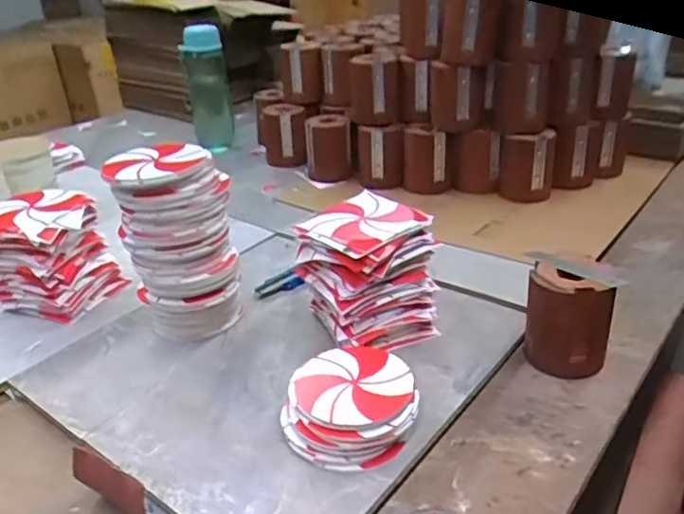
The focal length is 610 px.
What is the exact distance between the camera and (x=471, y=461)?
0.517 meters

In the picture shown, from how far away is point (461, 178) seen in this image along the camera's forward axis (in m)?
0.954

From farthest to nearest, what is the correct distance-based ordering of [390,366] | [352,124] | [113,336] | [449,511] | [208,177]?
[352,124]
[113,336]
[208,177]
[390,366]
[449,511]

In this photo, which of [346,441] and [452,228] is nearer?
[346,441]

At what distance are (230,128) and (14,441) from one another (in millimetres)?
795

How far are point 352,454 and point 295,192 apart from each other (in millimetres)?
611

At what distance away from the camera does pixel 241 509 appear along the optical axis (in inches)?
18.44

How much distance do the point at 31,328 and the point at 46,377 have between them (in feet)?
0.329

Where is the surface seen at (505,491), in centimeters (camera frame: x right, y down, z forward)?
(13.0, 18.6, 48.4)

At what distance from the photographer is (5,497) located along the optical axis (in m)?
0.516

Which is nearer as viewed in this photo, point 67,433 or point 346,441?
point 346,441

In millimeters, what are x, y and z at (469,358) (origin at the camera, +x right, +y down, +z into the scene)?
(129, 103, 619)

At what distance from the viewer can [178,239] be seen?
1.921 feet

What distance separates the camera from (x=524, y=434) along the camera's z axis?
537 mm

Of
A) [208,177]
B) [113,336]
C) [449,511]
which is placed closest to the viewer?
[449,511]

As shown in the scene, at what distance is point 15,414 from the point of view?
0.602 meters

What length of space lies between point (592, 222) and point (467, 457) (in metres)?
0.631

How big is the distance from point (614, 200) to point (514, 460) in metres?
0.639

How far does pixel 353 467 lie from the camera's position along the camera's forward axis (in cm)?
48.9

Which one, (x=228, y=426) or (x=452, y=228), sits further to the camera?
(x=452, y=228)

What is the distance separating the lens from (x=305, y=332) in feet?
2.182

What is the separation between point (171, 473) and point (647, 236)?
675 mm

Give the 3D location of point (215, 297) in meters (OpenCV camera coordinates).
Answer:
(-0.131, 0.042, 0.632)
